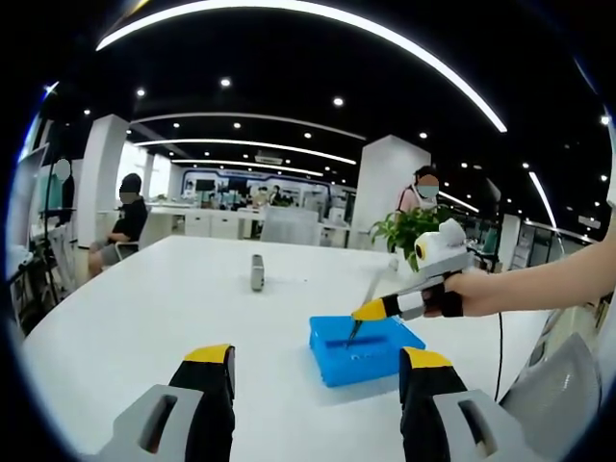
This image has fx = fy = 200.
the surface at <198, 131> compared to the blue container at pixel <366, 349>, nearer: blue container at pixel <366, 349>
distance to the surface at <324, 175> minus distance to the surface at <300, 225> (m): 3.13
camera range to the surface at <308, 160> (m): 4.68
the surface at <195, 197> distance from lens (m): 4.46
the surface at <308, 160> distance from the surface at <300, 225> (m): 3.58
distance from camera to the surface at <159, 182> (m): 4.40
camera depth of the surface at <226, 274> (m): 0.57
